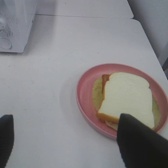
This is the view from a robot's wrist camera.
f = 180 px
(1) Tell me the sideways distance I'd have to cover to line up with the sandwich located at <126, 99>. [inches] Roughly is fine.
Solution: right 5
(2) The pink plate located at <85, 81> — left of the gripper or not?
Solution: no
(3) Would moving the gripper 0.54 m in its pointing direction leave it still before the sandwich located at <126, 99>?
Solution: no
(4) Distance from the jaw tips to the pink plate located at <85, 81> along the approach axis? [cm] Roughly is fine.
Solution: 32
